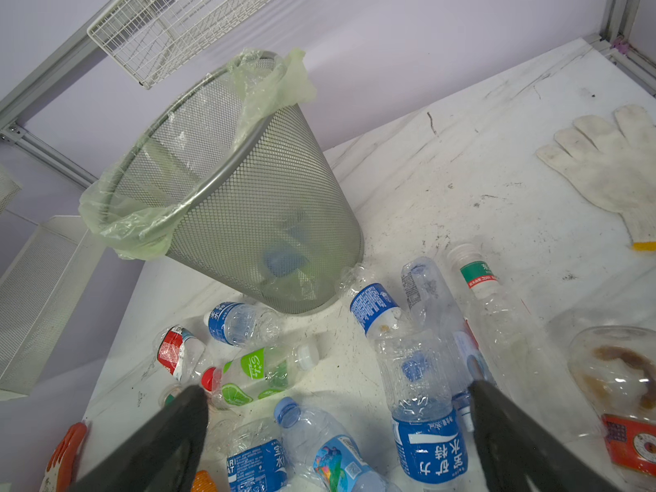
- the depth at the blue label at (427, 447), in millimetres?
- 250 millimetres.
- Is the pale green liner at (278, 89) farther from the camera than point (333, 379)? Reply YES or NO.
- NO
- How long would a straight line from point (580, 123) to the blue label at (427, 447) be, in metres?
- Best guess: 0.468 metres.
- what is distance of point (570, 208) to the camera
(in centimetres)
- About 35.2 centimetres.
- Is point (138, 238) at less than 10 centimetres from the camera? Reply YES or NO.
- NO
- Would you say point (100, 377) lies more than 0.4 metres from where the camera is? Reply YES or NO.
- YES
